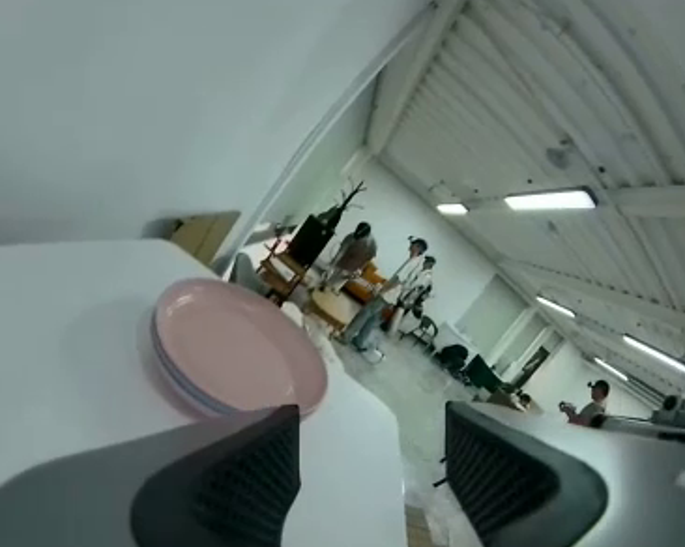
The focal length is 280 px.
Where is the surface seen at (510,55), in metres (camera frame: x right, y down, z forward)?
(1.108, -1.512, 1.438)

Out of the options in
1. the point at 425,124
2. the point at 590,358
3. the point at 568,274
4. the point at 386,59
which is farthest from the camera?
the point at 590,358

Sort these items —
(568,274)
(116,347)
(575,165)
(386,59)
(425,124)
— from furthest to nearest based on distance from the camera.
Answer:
(568,274) > (425,124) > (575,165) > (386,59) > (116,347)

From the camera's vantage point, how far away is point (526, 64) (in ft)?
4.59

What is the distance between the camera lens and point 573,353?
4491 mm

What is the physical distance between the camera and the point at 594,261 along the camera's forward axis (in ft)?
9.24

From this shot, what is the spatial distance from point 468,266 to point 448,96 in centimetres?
307.7

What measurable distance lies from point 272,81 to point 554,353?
620.1 centimetres

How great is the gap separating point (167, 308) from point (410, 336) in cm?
507.5

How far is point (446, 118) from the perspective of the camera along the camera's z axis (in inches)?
111.24

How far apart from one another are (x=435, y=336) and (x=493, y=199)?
8.771ft

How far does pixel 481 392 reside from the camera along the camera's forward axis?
477.8 centimetres

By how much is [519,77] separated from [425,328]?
4.26m

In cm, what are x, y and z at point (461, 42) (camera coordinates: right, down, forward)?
(85.4, -176.4, 165.6)

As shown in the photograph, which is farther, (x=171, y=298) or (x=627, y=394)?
(x=627, y=394)

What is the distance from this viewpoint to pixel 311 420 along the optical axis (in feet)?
1.26

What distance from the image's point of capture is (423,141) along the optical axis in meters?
3.68

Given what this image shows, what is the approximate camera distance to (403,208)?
4542 mm

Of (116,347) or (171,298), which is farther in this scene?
(171,298)

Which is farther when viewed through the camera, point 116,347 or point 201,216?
point 201,216

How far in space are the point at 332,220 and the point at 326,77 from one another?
2295mm

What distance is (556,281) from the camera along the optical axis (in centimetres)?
394.7

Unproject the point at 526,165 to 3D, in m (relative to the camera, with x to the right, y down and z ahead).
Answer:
(1.875, -1.123, 2.434)
